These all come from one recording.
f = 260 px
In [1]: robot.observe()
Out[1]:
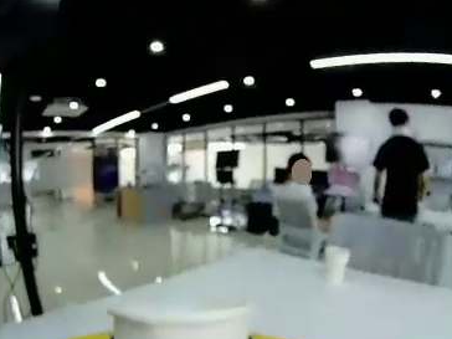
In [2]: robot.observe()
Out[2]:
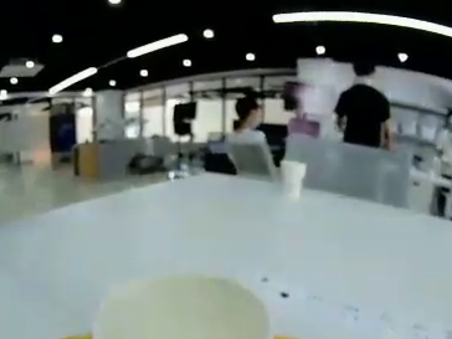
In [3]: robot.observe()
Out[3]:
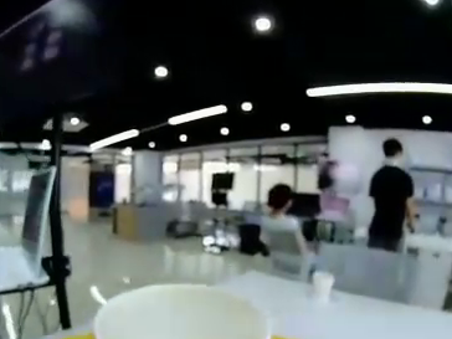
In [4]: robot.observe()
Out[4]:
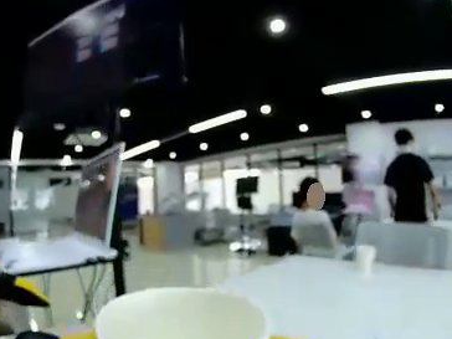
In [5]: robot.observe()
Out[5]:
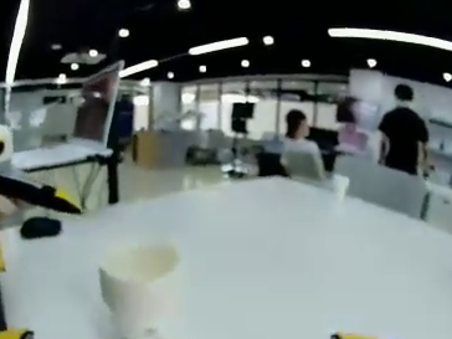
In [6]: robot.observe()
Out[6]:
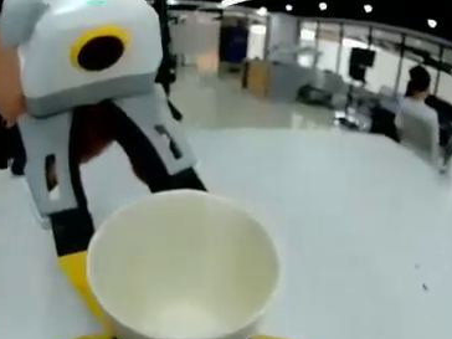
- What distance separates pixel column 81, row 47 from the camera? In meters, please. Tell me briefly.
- Roughly 0.12 metres.
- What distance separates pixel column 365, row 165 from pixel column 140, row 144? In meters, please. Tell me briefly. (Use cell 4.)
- Looks like 5.33 metres.
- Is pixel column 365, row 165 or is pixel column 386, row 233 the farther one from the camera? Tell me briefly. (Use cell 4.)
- Pixel column 365, row 165 is further away.
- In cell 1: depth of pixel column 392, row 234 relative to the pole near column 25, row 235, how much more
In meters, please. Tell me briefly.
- Estimated 0.32 metres.
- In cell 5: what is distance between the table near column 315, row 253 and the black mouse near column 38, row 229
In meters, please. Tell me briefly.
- It's about 0.59 metres.
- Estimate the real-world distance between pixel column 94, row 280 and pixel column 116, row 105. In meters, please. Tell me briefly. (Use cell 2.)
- 6.61 metres
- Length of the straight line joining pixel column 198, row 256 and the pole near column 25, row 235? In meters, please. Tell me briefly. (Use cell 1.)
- ~3.43 metres
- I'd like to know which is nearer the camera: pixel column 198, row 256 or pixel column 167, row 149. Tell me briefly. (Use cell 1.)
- pixel column 198, row 256
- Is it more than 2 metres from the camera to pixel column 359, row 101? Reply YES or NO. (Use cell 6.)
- YES
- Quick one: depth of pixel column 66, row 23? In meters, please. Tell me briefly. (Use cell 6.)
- Looks like 0.11 metres.
